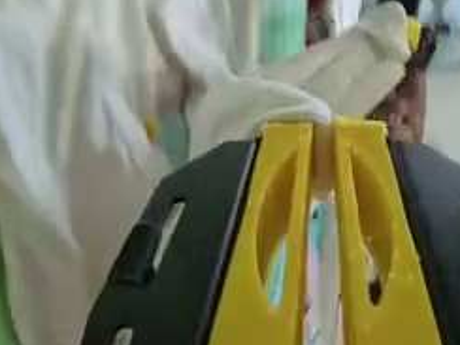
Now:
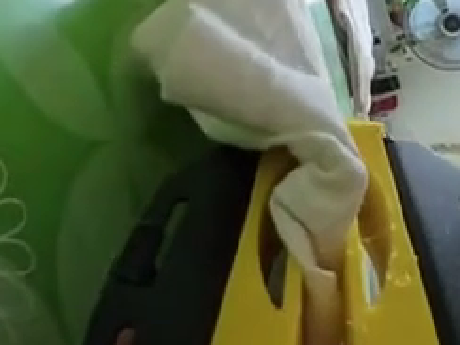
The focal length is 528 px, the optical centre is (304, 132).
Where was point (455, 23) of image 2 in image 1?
[444, 29]
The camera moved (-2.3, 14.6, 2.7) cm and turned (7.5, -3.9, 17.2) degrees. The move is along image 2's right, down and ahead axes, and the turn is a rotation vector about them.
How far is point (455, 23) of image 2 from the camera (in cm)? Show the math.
Same point in image 1: (444, 29)
Lens distortion: too large to triangulate
Estimated depth ≈ 250.0 cm
